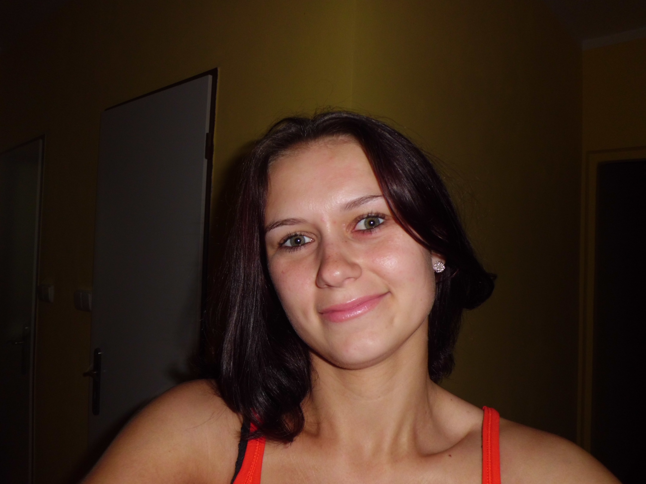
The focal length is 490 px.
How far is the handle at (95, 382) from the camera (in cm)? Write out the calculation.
Opposite edges: (95, 348), (93, 414)
True size: about 23.4 cm
Size in the image = sqrt((95 - 93)^2 + (414 - 348)^2) = 66 px
Depth = focal length * true size / size in the image = 490 * 23.4 / 66 = 173.7 cm
